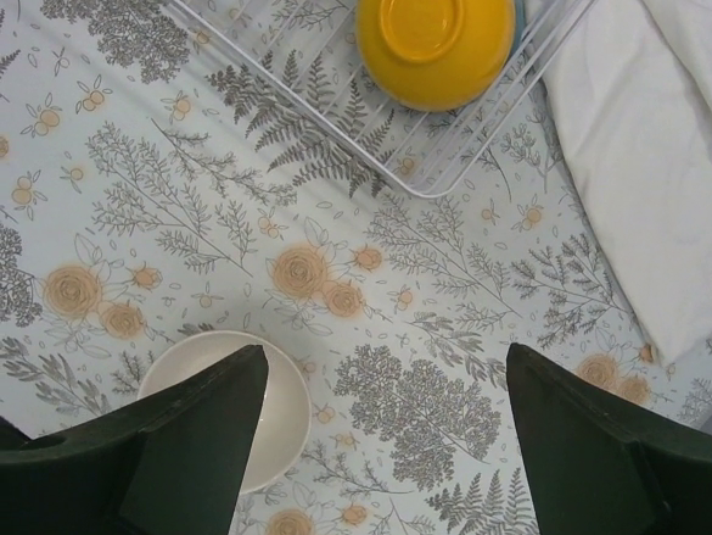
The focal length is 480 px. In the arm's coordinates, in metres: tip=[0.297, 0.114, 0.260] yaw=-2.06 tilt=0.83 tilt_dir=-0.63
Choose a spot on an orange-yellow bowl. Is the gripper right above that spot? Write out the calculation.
Orange-yellow bowl: pixel (433, 50)
Where the gripper would land: (343, 299)
Offset right in the image ≈ 0.050 m
Offset up in the image ≈ 0.159 m
Image right, in the arm's axes = (cos(yaw), sin(yaw)) = (cos(-2.06), sin(-2.06)) = (-0.470, -0.883)
Image up, in the arm's axes = (-sin(yaw), cos(yaw)) = (0.883, -0.470)
Move = offset right × image right + offset up × image up = 0.050 × (-0.470, -0.883) + 0.159 × (0.883, -0.470) = (0.117, -0.119) m
New position = tip + move = (0.297, 0.114) + (0.117, -0.119) = (0.414, -0.005) m
Distance to move = √(0.117² + (-0.119)²) = 0.167 m
Lined up (within 0.02 m)? 0.167 ≥ 0.02, so no
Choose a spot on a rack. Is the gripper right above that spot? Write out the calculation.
Rack: pixel (293, 40)
Where the gripper would land: (343, 299)
Offset right in the image ≈ -0.038 m
Offset up in the image ≈ 0.201 m
Image right, in the arm's axes = (cos(yaw), sin(yaw)) = (cos(-2.06), sin(-2.06)) = (-0.470, -0.883)
Image up, in the arm's axes = (-sin(yaw), cos(yaw)) = (0.883, -0.470)
Move = offset right × image right + offset up × image up = -0.038 × (-0.470, -0.883) + 0.201 × (0.883, -0.470) = (0.195, -0.061) m
New position = tip + move = (0.297, 0.114) + (0.195, -0.061) = (0.492, 0.053) m
Distance to move = √(0.195² + (-0.061)²) = 0.204 m
Lined up (within 0.02 m)? 0.204 ≥ 0.02, so no
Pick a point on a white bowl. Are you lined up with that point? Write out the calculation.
White bowl: pixel (285, 418)
Where the gripper would land: (343, 299)
Offset right in the image ≈ -0.046 m
Offset up in the image ≈ -0.091 m
Image right, in the arm's axes = (cos(yaw), sin(yaw)) = (cos(-2.06), sin(-2.06)) = (-0.470, -0.883)
Image up, in the arm's axes = (-sin(yaw), cos(yaw)) = (0.883, -0.470)
Move = offset right × image right + offset up × image up = -0.046 × (-0.470, -0.883) + (-0.091) × (0.883, -0.470) = (-0.059, 0.083) m
New position = tip + move = (0.297, 0.114) + (-0.059, 0.083) = (0.238, 0.197) m
Distance to move = √((-0.059)² + 0.083²) = 0.102 m
Lined up (within 0.02 m)? 0.102 ≥ 0.02, so no
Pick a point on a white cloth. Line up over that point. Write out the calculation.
White cloth: pixel (670, 128)
Where the gripper would land: (343, 299)
Offset right in the image ≈ 0.275 m
Offset up in the image ≈ 0.144 m
Image right, in the arm's axes = (cos(yaw), sin(yaw)) = (cos(-2.06), sin(-2.06)) = (-0.470, -0.883)
Image up, in the arm's axes = (-sin(yaw), cos(yaw)) = (0.883, -0.470)
Move = offset right × image right + offset up × image up = 0.275 × (-0.470, -0.883) + 0.144 × (0.883, -0.470) = (-0.002, -0.311) m
New position = tip + move = (0.297, 0.114) + (-0.002, -0.311) = (0.295, -0.197) m
Distance to move = √((-0.002)² + (-0.311)²) = 0.311 m
Lined up before the move (within 0.02 m)? 0.311 ≥ 0.02, so no
